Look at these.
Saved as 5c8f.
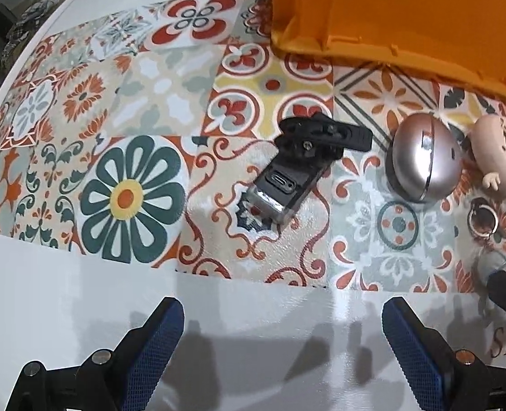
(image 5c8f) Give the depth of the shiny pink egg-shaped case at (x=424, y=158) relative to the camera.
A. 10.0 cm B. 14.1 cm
B
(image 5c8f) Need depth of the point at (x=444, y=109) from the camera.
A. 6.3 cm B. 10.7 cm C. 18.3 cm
C
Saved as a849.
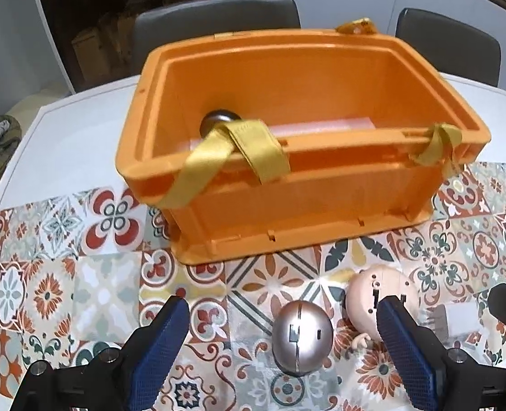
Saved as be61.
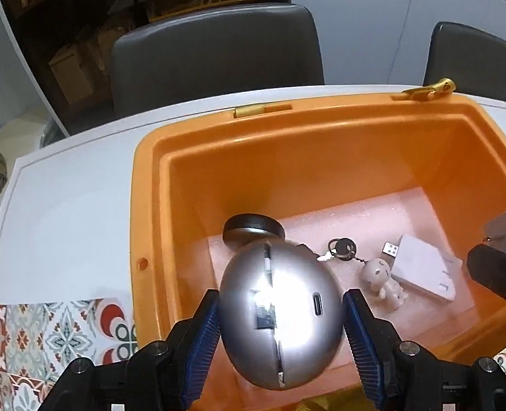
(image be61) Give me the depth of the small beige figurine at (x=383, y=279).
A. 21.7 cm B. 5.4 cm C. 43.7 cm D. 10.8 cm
A
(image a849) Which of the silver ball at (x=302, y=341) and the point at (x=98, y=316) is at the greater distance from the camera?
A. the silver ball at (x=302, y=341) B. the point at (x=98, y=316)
B
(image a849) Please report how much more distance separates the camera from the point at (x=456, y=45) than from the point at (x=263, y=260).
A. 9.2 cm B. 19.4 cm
B
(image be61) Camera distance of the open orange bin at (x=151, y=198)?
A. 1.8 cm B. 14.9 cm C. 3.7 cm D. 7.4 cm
B
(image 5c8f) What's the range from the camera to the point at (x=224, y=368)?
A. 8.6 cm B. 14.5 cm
B
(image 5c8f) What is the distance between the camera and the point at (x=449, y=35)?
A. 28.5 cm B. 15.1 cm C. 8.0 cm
B
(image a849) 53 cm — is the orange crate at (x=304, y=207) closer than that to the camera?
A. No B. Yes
B
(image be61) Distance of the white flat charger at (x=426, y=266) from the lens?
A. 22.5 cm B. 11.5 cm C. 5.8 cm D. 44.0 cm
A
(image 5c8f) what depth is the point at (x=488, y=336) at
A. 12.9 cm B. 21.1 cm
A
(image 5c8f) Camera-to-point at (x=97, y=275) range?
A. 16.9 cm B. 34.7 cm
A
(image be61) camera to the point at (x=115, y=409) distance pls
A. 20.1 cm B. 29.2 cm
A
